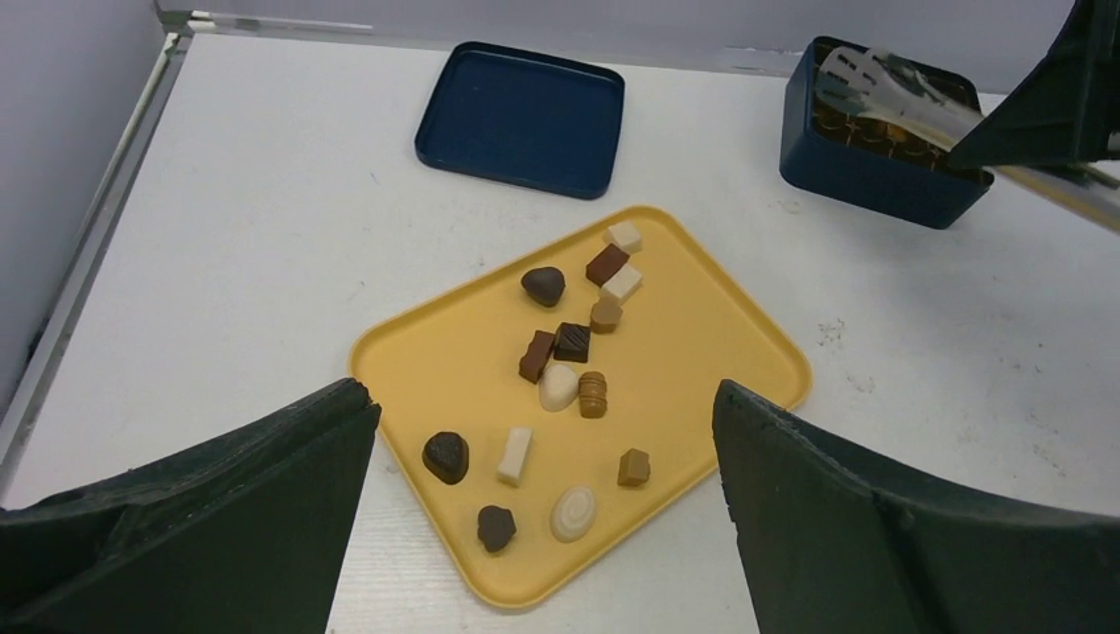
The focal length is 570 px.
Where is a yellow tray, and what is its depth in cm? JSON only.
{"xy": [433, 359], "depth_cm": 42.3}
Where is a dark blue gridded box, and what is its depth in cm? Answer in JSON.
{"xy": [857, 161], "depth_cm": 53.1}
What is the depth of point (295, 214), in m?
0.48
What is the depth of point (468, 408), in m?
0.41
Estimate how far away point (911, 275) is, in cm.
53.4
